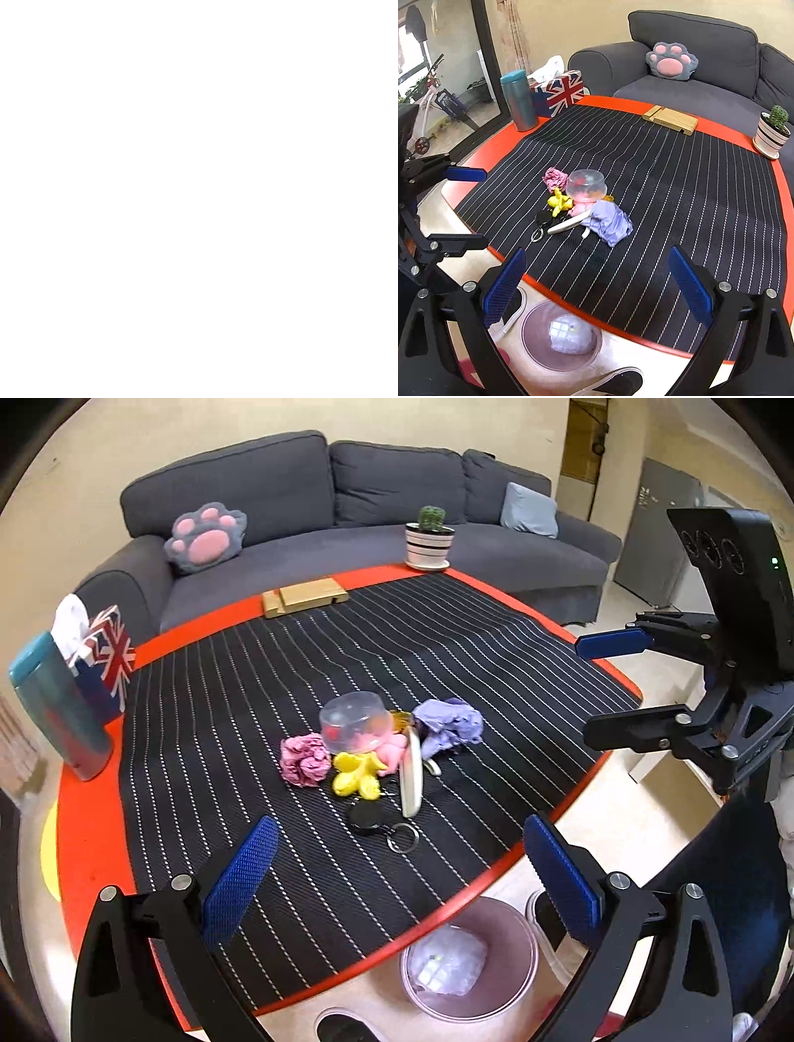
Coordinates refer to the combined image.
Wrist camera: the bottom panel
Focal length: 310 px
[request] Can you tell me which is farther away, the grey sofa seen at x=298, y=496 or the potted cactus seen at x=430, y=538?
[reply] the grey sofa
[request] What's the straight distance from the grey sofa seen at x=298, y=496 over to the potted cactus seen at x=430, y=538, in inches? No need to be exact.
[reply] 29 inches
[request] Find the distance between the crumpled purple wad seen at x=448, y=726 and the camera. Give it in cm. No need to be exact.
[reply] 22 centimeters
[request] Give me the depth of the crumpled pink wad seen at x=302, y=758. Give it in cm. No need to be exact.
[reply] 20 centimeters
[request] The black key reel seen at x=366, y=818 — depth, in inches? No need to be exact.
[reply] 8 inches
